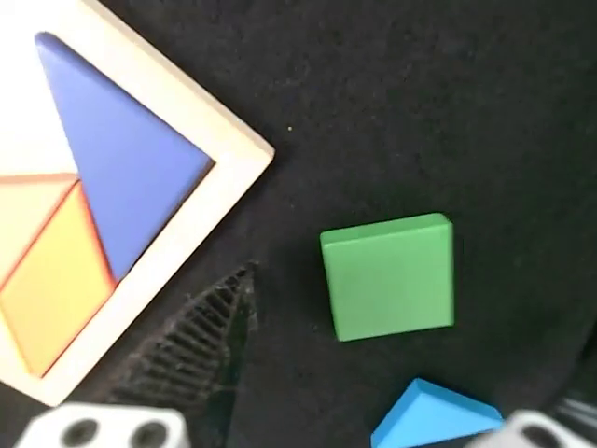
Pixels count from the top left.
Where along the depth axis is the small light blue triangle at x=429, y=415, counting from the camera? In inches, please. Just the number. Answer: 5.8
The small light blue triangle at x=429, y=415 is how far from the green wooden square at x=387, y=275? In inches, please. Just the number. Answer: 2.4
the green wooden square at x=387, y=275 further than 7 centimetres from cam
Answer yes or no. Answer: yes
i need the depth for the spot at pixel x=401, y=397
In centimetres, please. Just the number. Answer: 15.2
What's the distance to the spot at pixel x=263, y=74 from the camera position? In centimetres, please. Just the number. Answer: 10.7
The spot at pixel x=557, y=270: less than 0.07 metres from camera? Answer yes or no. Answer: no
